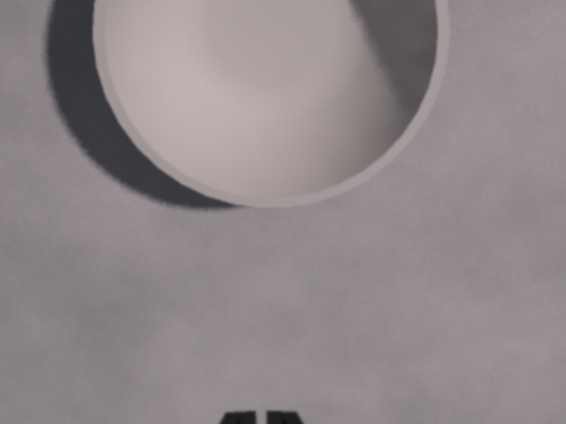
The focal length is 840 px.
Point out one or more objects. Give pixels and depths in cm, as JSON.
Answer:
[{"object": "bowl", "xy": [271, 45], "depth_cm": 24.6}]

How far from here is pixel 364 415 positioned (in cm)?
31.4

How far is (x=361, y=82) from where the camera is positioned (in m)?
0.246

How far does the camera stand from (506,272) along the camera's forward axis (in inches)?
11.30

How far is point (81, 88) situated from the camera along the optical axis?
0.833 feet

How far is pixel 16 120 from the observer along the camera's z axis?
0.258m

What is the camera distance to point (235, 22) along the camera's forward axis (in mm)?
242

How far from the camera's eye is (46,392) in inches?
12.02

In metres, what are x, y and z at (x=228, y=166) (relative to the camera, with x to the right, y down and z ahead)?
(-0.016, -0.013, 0.245)

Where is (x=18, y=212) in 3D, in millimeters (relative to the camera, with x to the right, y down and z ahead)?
(-86, 0, 272)

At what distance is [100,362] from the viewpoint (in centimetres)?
30.0
